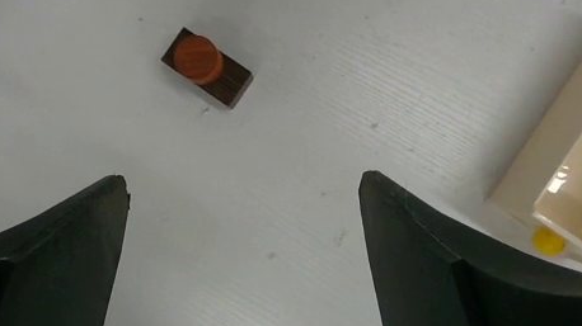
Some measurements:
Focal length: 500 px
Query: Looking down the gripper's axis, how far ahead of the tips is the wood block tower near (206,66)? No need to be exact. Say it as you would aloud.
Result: Six inches
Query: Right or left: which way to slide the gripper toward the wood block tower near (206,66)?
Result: Left
